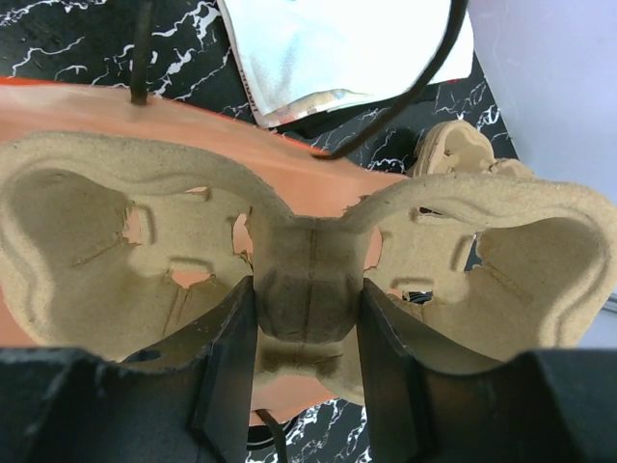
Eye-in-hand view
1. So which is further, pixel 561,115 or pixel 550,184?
Pixel 561,115
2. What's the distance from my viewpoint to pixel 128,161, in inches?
4.0 inches
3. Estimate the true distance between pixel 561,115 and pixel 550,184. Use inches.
20.5 inches
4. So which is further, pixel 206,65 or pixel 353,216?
Pixel 206,65
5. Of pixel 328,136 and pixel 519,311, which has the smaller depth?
Pixel 519,311
